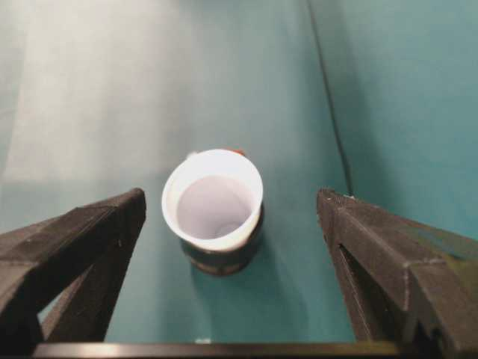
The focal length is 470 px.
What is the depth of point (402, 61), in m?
0.546
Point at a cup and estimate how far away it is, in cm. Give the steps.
Location: (213, 211)
Endpoints: (212, 149), (212, 273)
Apparent span = 273 - 149 = 124 px
True span ≈ 10.6 cm
Depth = focal length · true span / apparent span = 470 · 10.6 / 124 = 40.2 cm
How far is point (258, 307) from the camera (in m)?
0.402
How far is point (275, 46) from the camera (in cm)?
55.1
